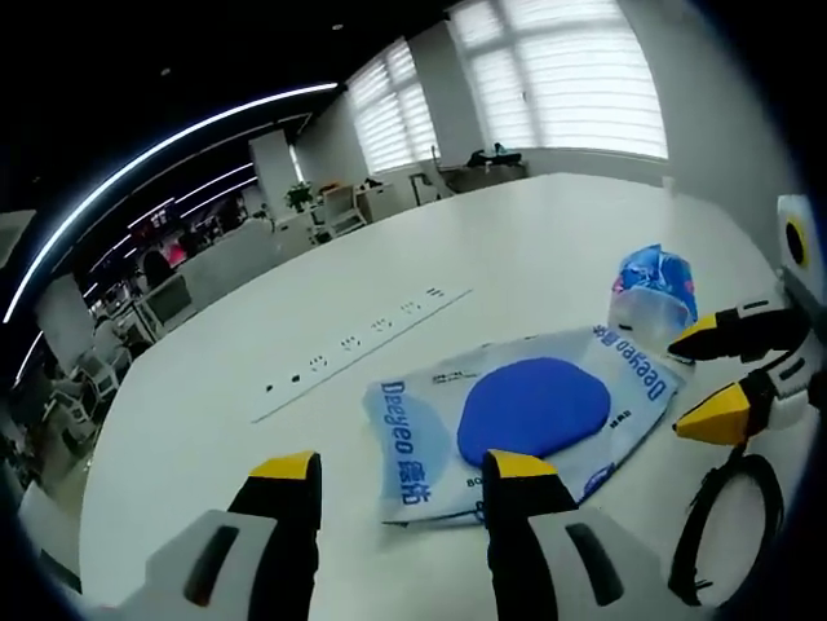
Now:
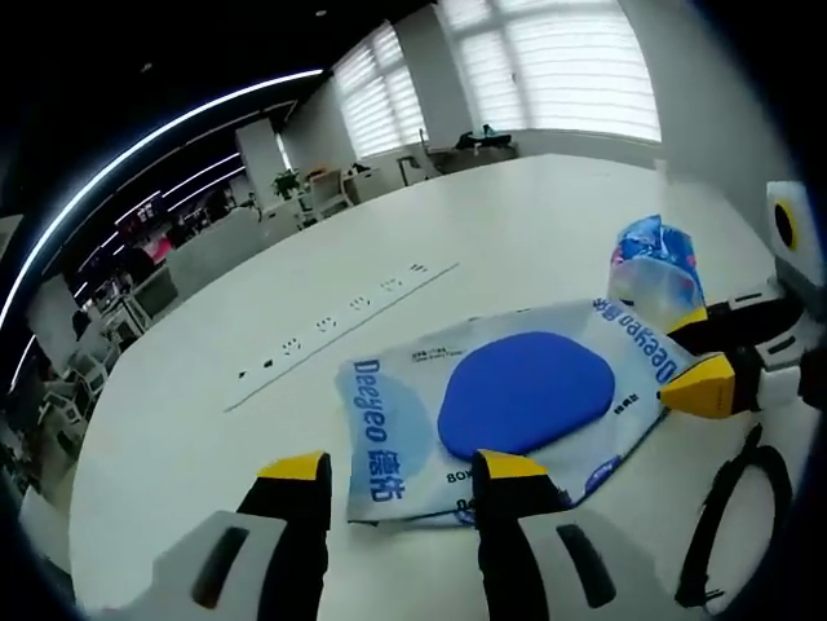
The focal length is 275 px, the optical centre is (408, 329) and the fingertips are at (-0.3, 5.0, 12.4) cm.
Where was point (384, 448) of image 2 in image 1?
[411, 459]
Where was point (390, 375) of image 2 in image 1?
[416, 396]
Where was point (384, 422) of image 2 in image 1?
[410, 436]
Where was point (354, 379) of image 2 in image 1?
[383, 399]
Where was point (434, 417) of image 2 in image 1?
[454, 432]
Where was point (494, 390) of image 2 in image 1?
[504, 409]
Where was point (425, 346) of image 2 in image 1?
[444, 370]
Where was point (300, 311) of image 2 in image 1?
[320, 328]
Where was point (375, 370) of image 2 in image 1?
[400, 391]
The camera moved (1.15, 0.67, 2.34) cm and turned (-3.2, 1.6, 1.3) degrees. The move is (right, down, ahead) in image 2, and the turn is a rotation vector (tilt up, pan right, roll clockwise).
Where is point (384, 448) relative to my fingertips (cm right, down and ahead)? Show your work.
Match in image 1: (411, 459)
Lens distortion: too large to triangulate
Depth by eye ≈ 13.0 cm
Right of the camera ≈ -1.2 cm
Down from the camera ≈ 6.1 cm
Offset = (right, down, depth) - fingertips = (-1.2, 6.1, 13.0) - (-0.3, 5.0, 12.4) = (-0.9, 1.1, 0.6) cm
Would the fingertips close on that exact spot? maybe
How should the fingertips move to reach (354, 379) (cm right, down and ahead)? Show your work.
Match in image 1: (383, 399)
Lens distortion: small
Corrected for the turn = (383, 399) rotated by (3.2, -1.6, -1.3) degrees = (377, 384)
Parallax in x = 377 - 354 = 23 px
Pixels from centre = 377 - 408 = -31 px
Depth = (focal length * move right - pixels from centre * move ahead) / parallax = (275 * 1.15 - (-31) * 2.34) / 23 = (316.25 - (-72.54)) / 23 = 388.79 / 23 = 16.9 cm
Right of the camera ≈ -3.4 cm
Down from the camera ≈ 3.2 cm
Offset = (right, down, depth) - fingertips = (-3.4, 3.2, 16.9) - (-0.3, 5.0, 12.4) = (-3.1, -1.8, 4.5) cm
Would the fingertips close on that exact spot? no
